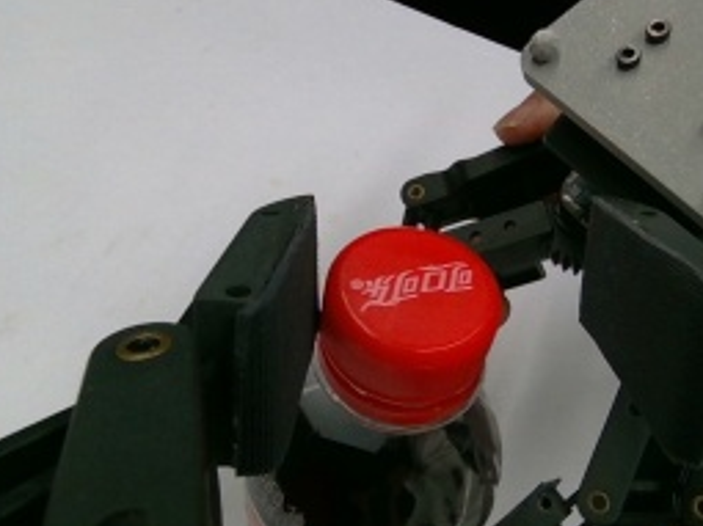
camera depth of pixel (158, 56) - 16.4 in
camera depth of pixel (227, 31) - 17.6 in
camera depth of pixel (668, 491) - 5.6 in
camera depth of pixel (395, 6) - 20.0 in
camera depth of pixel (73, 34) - 16.5 in
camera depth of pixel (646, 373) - 3.3 in
